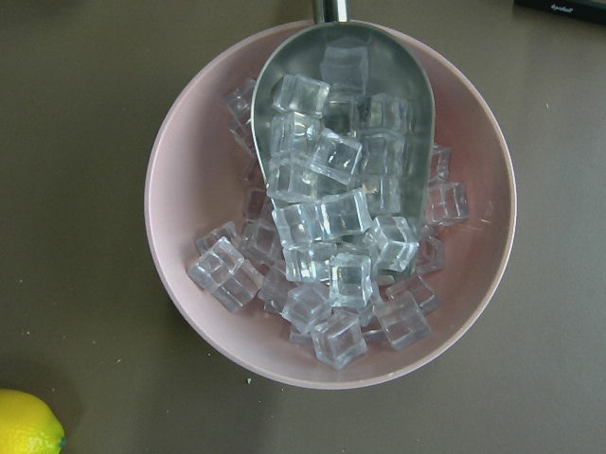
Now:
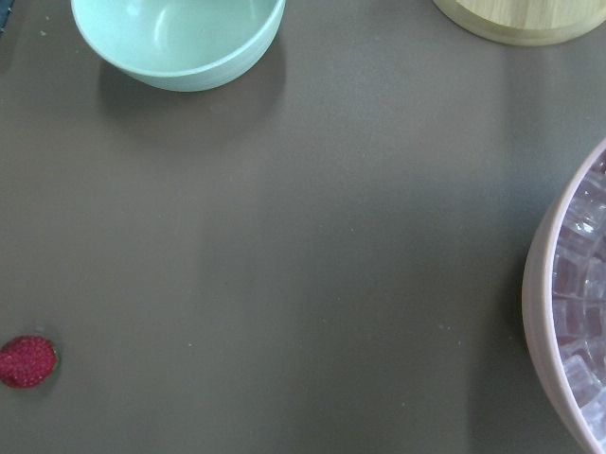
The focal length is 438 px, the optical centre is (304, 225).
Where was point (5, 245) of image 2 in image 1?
out of view
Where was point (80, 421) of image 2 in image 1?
out of view
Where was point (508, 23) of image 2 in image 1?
out of view
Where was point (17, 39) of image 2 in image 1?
out of view
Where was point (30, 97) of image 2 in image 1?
out of view
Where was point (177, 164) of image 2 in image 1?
out of view
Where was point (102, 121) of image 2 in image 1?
out of view
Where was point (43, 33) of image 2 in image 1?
out of view
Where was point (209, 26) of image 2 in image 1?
out of view
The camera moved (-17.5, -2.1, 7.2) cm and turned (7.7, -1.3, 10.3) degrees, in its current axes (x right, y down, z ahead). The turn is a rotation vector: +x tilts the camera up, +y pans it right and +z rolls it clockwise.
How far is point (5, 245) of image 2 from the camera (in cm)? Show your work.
In image 1: out of view, so can't triangulate
Estimated depth ≈ 29.8 cm
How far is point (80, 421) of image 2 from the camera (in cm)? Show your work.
In image 1: out of view, so can't triangulate
Estimated depth ≈ 27.1 cm
